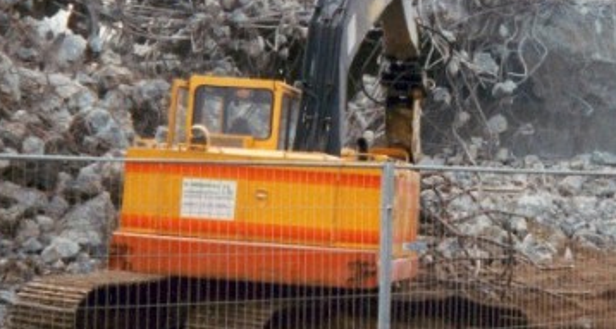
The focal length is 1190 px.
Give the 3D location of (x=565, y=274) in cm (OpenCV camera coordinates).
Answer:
(200, 86, 917)

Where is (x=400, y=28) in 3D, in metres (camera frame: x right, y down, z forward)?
(0.92, -1.37, 11.86)

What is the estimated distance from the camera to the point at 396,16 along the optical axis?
1174 cm

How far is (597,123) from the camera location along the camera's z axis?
2657 cm

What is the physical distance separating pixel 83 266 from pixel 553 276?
3735 mm

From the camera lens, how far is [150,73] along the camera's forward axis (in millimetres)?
19087

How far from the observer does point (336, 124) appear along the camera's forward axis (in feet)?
32.5

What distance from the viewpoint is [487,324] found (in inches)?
359

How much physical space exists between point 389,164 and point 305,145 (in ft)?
10.3

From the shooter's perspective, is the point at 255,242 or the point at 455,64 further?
the point at 455,64

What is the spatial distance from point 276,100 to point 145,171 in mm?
1371

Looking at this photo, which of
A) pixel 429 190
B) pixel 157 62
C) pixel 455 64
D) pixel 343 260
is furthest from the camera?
pixel 455 64

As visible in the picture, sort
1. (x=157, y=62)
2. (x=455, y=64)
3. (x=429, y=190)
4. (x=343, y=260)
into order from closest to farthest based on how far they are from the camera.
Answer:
1. (x=343, y=260)
2. (x=429, y=190)
3. (x=157, y=62)
4. (x=455, y=64)

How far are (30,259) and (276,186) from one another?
2318 millimetres

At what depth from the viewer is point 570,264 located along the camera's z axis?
9.51m

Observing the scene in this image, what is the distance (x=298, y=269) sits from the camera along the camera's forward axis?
8.11m

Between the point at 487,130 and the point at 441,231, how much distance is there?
1182cm

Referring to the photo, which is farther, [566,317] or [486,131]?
[486,131]

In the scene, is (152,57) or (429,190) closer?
(429,190)

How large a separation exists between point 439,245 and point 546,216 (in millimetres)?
5306

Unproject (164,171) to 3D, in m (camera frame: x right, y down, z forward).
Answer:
(-1.03, 0.05, 8.70)

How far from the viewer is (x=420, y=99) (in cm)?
1202

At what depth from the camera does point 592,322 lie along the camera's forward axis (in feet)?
29.7
